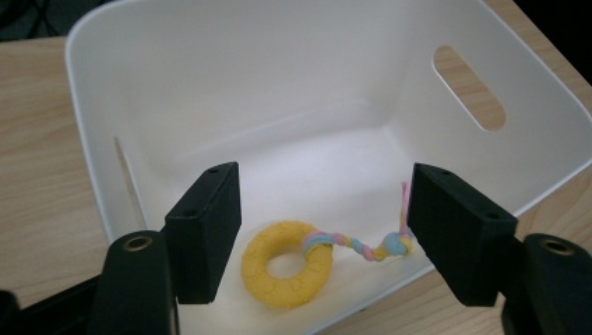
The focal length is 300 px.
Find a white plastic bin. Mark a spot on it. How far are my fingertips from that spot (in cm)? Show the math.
Where the fingertips would meet: at (321, 187), depth: about 11.4 cm
White plastic bin: at (292, 87), depth: about 28.2 cm
Forward = object depth - fingertip depth = 28.2 - 11.4 = 16.8 cm
Right of the fingertips: about -1.3 cm
Down from the fingertips: about -8.2 cm
Distance = sqrt(forward^2 + right^2 + down^2) = sqrt(16.8^2 + (-1.3)^2 + (-8.2)^2) = 18.7 cm
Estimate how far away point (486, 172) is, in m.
0.24
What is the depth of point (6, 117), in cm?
27.1
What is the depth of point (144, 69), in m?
0.20
